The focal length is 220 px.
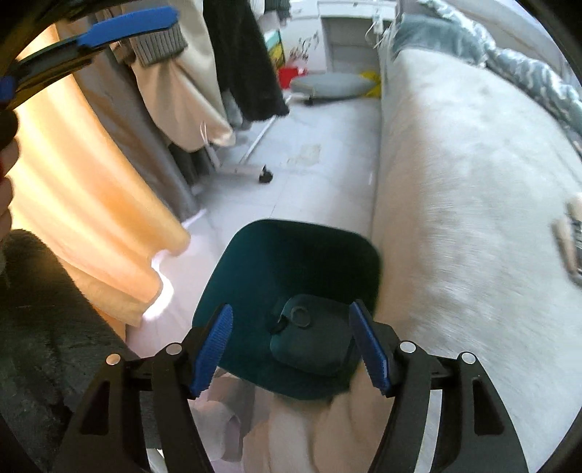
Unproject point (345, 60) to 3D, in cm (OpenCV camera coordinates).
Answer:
(42.3, -141.8, 124.5)

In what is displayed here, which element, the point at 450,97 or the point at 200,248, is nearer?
the point at 450,97

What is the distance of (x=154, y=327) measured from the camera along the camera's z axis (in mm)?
575

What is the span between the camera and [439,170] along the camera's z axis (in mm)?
171

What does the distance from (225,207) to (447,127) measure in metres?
0.706

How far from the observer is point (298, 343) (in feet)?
1.559

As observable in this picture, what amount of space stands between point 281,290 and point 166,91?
0.533 m

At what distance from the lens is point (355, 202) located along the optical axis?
68.3cm

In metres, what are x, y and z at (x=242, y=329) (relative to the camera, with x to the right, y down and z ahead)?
(-0.091, 0.158, 0.390)

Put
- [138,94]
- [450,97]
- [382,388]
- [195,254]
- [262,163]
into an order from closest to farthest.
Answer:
[382,388]
[450,97]
[138,94]
[195,254]
[262,163]

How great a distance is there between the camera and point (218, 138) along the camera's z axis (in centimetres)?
46.8

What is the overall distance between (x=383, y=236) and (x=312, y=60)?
152.3cm

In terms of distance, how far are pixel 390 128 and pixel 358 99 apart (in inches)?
33.04

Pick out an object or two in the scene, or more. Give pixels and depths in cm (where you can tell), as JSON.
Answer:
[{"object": "orange curtain", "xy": [84, 204]}, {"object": "yellow bag", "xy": [372, 76], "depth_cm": 107.5}, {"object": "teal bin", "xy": [255, 262], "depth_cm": 38.3}]

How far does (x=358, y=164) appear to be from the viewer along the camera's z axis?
76.8cm

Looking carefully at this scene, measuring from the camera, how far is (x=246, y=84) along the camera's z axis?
416 mm

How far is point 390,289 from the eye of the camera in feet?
0.636

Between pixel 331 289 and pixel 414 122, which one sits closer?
pixel 414 122
